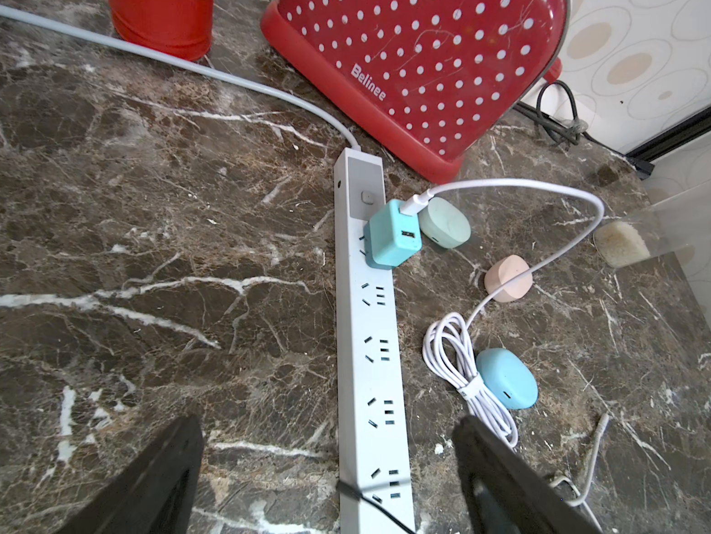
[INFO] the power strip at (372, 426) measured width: 5.0 centimeters
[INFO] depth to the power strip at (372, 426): 21.8 centimeters
